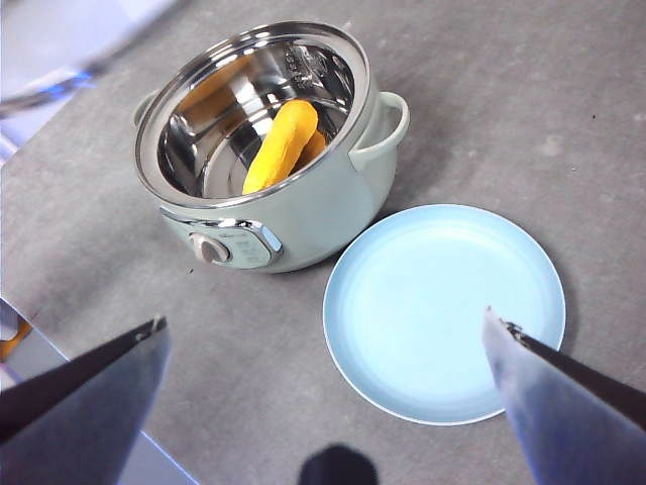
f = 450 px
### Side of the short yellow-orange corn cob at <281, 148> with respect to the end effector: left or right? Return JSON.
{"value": "left"}

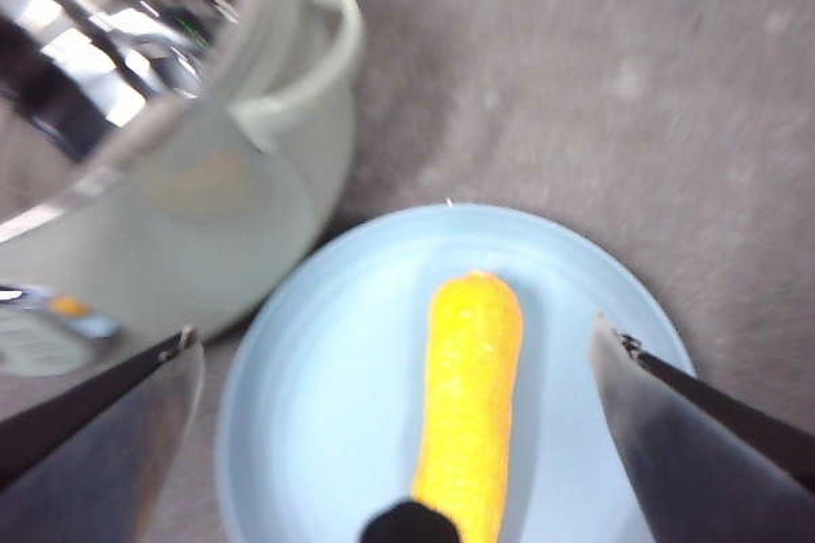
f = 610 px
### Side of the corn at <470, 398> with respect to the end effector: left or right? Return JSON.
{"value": "right"}

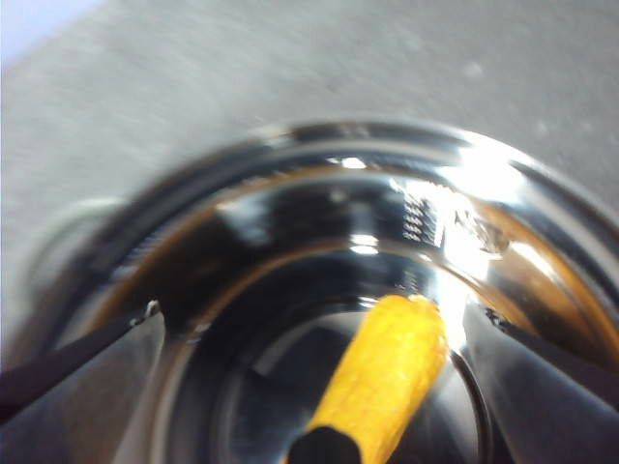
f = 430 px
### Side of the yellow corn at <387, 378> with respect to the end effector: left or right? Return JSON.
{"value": "right"}

